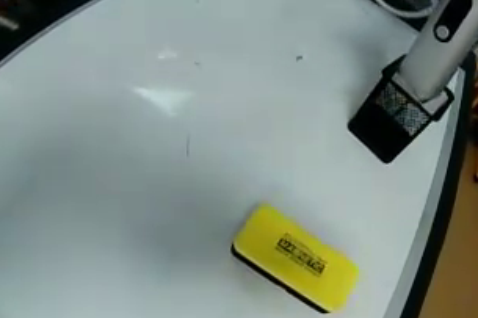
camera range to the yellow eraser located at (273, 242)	280 mm
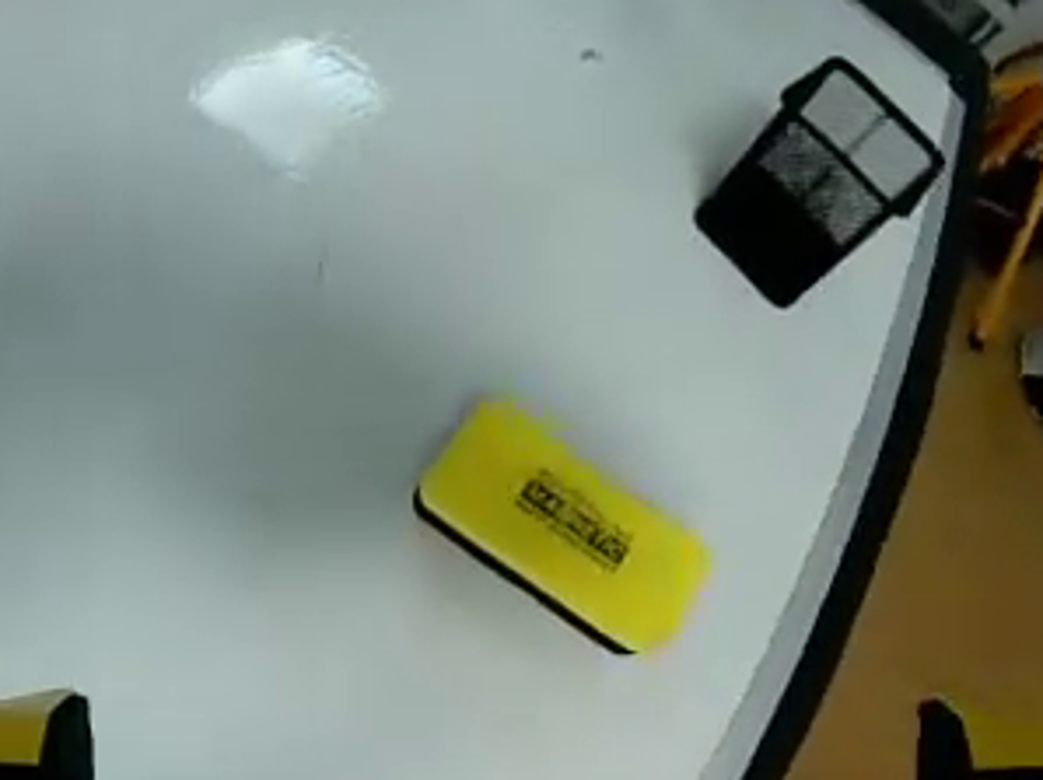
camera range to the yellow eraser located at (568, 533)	265 mm
